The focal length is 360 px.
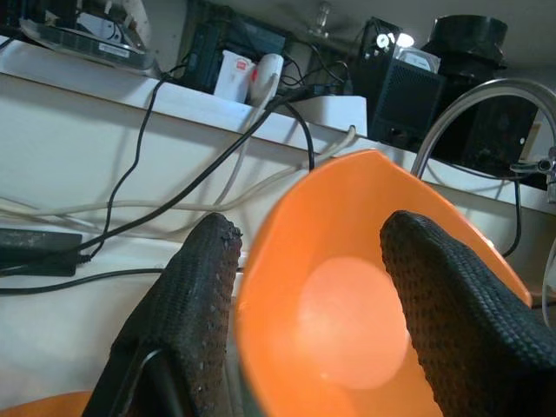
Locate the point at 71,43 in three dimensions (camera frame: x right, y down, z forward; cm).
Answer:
(-19.9, -16.4, 33.2)

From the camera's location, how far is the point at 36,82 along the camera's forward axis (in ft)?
1.24

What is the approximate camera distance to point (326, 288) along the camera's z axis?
0.713 feet

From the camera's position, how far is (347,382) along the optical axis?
200mm

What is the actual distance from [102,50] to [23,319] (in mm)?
263

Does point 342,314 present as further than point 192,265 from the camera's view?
Yes

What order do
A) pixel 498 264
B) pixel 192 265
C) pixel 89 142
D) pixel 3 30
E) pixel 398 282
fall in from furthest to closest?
pixel 89 142 > pixel 3 30 > pixel 498 264 > pixel 398 282 > pixel 192 265

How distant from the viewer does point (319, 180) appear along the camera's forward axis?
0.644 feet

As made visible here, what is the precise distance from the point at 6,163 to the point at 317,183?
40.5 cm

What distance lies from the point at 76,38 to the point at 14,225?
224 millimetres

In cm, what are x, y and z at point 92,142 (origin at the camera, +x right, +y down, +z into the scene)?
(-22.7, -8.8, 42.4)

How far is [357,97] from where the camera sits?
1.483ft

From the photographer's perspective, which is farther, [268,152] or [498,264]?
[268,152]

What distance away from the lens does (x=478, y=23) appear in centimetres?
68.3

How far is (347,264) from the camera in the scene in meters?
0.23

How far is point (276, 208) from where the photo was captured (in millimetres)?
173

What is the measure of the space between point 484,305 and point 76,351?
335 mm

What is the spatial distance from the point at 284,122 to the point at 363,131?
106mm

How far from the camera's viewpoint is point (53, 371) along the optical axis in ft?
0.91

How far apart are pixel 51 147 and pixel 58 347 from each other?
242 millimetres

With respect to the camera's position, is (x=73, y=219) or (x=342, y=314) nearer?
(x=342, y=314)

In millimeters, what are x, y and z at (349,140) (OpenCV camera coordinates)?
(92, -96, 456)

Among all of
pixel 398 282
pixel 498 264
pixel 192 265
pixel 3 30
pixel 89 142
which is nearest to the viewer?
pixel 192 265
